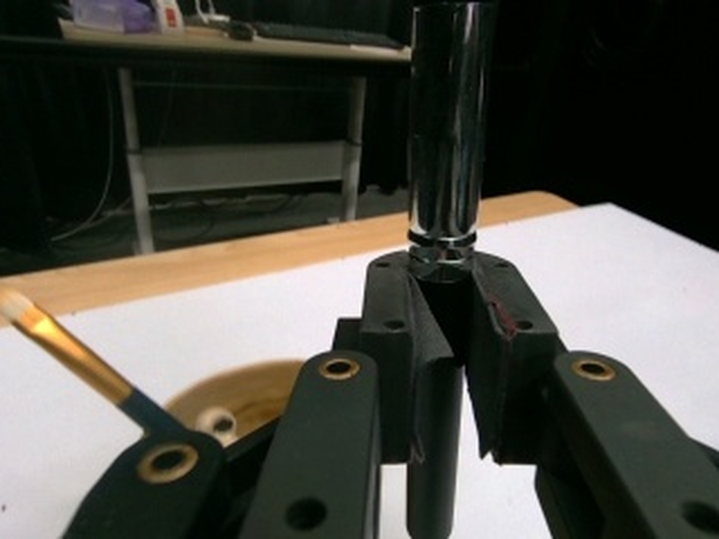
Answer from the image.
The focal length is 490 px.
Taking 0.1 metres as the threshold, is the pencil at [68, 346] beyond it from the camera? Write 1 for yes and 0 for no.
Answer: 1
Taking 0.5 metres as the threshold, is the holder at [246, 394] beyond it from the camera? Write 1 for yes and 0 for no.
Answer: 0
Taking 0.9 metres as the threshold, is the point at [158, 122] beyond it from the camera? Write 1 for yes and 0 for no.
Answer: 1
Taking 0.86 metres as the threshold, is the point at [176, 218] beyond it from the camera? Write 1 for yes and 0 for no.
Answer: 1
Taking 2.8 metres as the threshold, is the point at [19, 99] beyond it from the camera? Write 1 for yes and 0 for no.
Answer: 0
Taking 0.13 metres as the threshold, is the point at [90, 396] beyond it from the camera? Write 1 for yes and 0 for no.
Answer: 1
